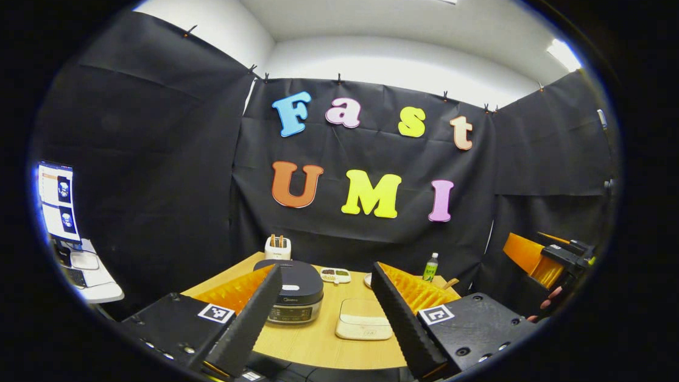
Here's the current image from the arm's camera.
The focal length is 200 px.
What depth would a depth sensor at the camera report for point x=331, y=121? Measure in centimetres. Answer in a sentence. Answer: Its depth is about 115.4cm.
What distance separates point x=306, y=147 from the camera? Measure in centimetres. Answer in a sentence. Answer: Its depth is about 116.7cm.
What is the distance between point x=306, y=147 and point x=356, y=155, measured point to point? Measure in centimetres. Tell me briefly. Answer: About 31.5cm, straight-line.
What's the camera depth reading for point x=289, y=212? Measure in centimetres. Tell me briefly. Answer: Approximately 115.4cm.
